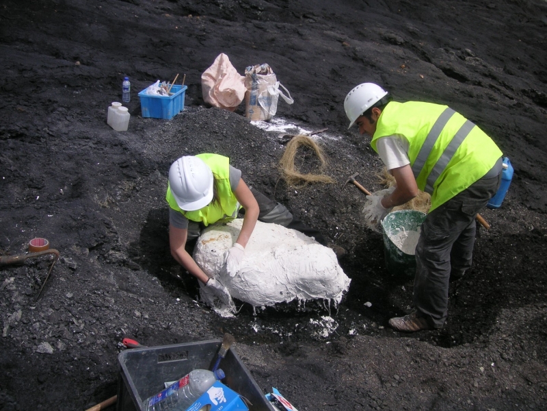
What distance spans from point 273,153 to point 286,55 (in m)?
3.24

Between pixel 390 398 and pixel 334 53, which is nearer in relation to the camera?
pixel 390 398

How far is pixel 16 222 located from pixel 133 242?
2.47ft

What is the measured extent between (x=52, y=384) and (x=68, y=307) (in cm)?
45

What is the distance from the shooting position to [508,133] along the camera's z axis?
5883 mm

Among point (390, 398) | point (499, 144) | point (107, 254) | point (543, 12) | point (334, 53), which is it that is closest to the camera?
point (390, 398)

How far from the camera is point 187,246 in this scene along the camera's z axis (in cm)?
327

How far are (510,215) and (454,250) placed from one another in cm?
141

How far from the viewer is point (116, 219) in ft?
11.1

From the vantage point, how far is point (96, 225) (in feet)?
10.1

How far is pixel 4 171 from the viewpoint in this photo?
3.58 m

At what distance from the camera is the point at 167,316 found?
2.75 meters

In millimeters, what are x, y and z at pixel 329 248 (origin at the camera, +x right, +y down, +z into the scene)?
(380, 296, 3082)

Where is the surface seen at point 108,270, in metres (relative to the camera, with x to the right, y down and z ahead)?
(-1.07, 0.42, 2.93)

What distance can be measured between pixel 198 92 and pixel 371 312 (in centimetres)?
359

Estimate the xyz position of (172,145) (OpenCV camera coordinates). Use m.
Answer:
(-0.94, -0.56, 4.23)

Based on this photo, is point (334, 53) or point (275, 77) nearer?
point (275, 77)

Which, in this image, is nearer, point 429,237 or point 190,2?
point 429,237

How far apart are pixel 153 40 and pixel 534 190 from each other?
17.7 feet

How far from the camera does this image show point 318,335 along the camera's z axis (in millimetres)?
2986

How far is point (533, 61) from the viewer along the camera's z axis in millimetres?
9125

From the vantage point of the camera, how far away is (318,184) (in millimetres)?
4273

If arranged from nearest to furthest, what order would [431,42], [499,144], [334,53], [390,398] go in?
[390,398]
[499,144]
[334,53]
[431,42]
